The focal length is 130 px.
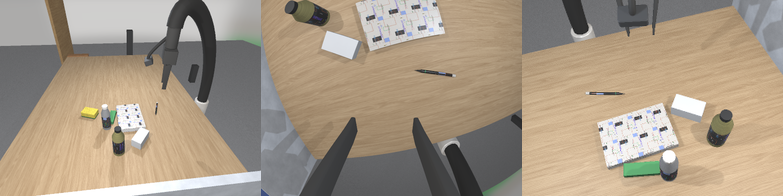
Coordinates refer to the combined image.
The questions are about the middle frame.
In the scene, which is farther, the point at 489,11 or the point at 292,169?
the point at 292,169

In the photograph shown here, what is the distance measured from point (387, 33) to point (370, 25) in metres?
0.05

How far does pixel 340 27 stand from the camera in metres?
0.31

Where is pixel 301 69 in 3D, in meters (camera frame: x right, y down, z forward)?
(-0.312, -0.098, 0.354)

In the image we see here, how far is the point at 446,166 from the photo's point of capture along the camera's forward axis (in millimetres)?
1710

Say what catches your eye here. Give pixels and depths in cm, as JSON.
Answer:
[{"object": "pen", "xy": [436, 73], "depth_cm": 36.3}, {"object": "block", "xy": [341, 44], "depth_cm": 29.3}, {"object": "bottle", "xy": [308, 12], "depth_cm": 19.7}, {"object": "book", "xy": [398, 21], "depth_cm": 29.1}]

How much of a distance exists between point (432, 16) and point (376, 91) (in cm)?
27.9

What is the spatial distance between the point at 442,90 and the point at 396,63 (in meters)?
0.17

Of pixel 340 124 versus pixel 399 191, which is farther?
pixel 399 191

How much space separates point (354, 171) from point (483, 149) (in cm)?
215.3

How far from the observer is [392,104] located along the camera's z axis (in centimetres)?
40.9

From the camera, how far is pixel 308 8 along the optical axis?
19.0 centimetres

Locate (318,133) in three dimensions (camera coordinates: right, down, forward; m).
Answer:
(-0.303, 0.148, 0.454)

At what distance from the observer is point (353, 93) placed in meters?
0.39

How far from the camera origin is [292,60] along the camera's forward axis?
1.111 feet

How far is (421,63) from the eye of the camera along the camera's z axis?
1.185 ft

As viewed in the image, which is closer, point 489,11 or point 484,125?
point 489,11

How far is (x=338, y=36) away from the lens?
0.28 metres
